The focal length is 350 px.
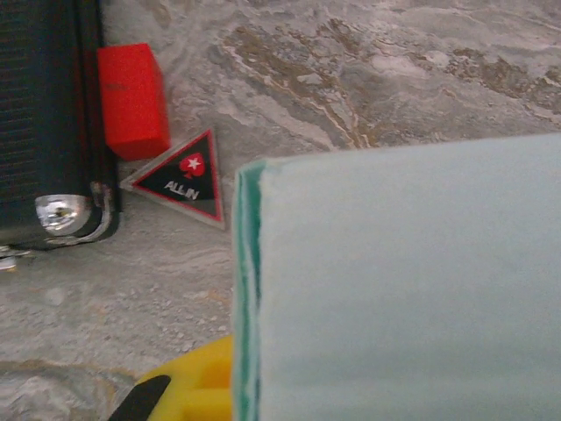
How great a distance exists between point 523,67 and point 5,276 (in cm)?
36.8

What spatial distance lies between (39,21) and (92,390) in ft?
0.63

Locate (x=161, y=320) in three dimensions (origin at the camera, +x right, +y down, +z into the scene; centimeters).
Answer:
(-7.2, 6.4, 20.1)

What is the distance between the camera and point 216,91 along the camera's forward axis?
0.23m

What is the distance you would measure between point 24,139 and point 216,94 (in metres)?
0.11

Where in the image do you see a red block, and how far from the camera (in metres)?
(133, 101), 0.192 metres

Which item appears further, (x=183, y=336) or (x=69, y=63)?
(x=183, y=336)

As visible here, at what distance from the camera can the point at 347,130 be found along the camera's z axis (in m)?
0.23

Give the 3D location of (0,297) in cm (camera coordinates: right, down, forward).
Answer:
(-16.5, 5.0, 19.7)

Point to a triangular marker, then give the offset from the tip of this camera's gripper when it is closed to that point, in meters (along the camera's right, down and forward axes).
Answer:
(186, 175), offset (-0.061, -0.056, 0.116)

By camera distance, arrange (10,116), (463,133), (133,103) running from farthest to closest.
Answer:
(463,133) > (133,103) > (10,116)

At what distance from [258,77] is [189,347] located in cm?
17.7

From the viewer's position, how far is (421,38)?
0.24 metres

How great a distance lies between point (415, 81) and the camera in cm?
23.8

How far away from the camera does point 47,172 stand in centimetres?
14.7

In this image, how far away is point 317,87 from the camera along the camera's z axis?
0.23m

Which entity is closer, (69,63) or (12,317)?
(69,63)

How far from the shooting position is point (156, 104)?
0.637 feet

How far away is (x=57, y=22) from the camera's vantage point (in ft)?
0.54
